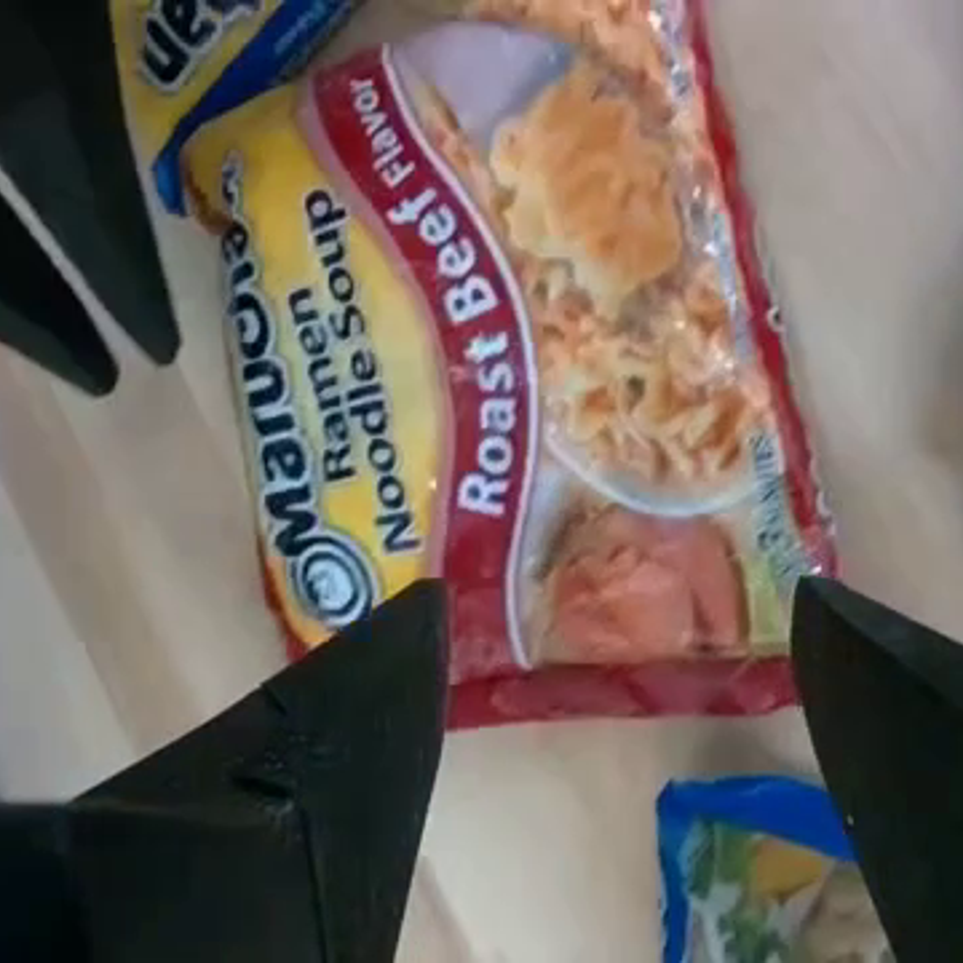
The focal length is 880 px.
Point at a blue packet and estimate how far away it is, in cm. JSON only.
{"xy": [769, 900], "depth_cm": 14.5}
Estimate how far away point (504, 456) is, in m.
0.157
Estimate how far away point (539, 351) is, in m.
0.154
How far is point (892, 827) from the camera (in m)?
0.083
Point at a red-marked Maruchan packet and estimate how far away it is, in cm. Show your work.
Pixel: (525, 432)
Opposite edges: (247, 439), (782, 332)
Size in the image = √((782 - 247)² + (439 - 332)²) = 546 px
Actual size ≈ 10.6 cm
Depth = focal length × actual size / size in the image = 880 × 10.6 / 546 = 17.1 cm
